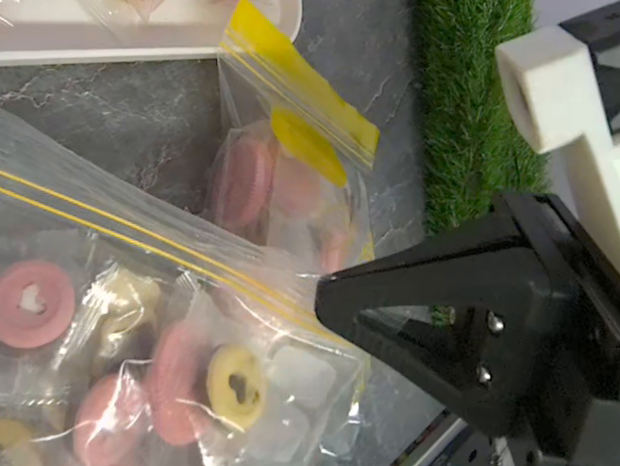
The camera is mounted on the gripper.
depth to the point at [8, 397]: 224 millimetres.
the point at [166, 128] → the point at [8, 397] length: 139 millimetres.
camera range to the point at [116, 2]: 275 millimetres.
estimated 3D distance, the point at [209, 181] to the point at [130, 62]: 70 millimetres.
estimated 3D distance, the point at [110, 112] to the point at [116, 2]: 48 millimetres.
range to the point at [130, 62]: 290 millimetres.
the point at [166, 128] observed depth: 308 millimetres.
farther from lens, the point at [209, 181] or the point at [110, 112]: The point at [209, 181].
